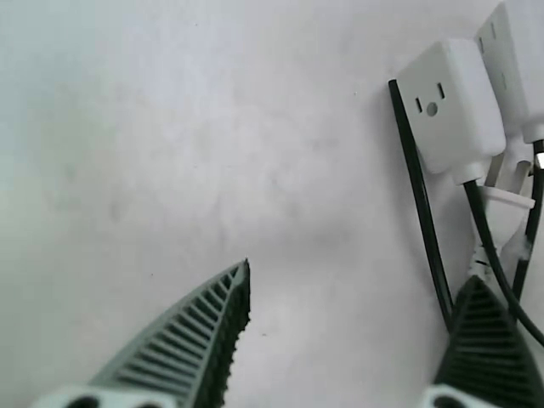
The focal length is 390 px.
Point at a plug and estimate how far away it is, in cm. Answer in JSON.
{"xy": [444, 87], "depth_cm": 13.8}
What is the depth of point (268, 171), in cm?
16.0
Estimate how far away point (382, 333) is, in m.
0.152
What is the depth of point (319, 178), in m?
0.158
